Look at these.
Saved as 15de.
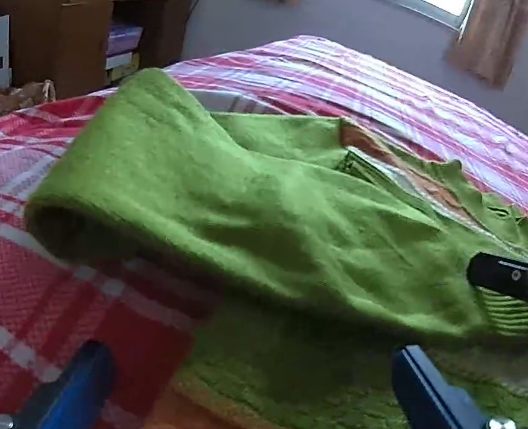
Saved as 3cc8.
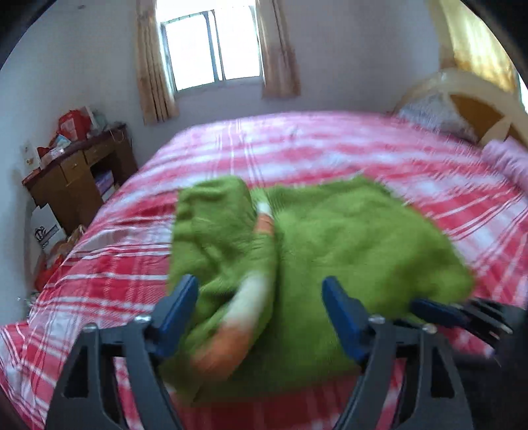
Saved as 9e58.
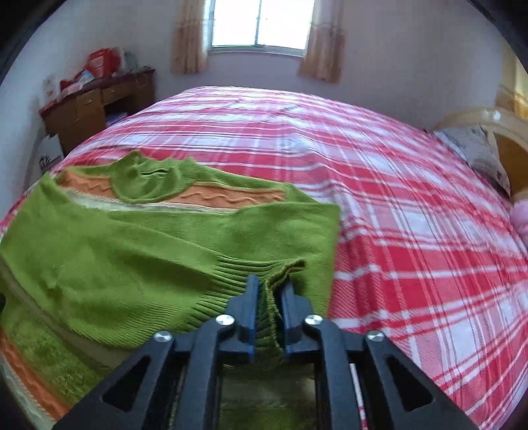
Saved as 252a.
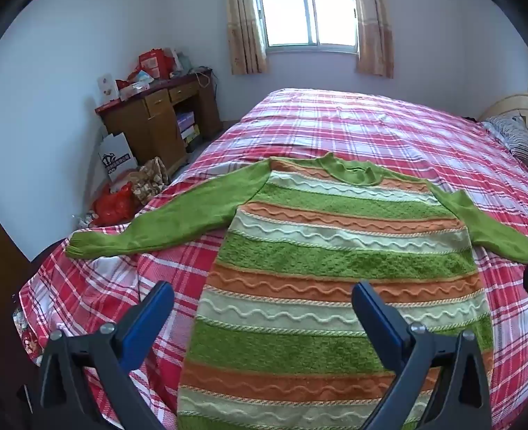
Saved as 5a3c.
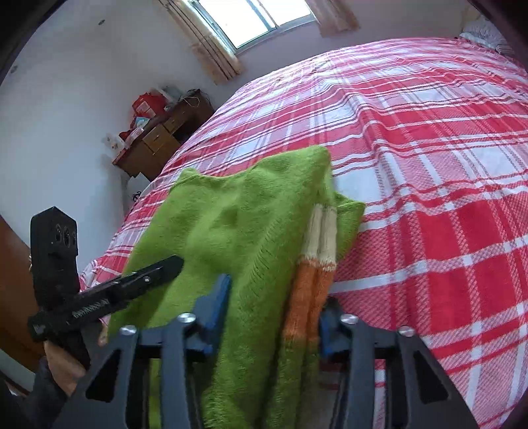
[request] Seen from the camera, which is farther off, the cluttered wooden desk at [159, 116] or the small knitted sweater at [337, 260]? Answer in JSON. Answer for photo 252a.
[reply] {"answer": "cluttered wooden desk"}
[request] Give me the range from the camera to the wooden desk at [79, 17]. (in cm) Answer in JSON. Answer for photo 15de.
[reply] {"answer_cm": 116.4}
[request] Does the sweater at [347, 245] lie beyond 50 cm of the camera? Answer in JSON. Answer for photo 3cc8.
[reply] {"answer": false}
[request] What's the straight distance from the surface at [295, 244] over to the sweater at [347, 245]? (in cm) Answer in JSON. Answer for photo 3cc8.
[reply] {"answer_cm": 5.7}
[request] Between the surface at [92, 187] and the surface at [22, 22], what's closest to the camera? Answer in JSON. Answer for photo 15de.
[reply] {"answer": "surface at [92, 187]"}
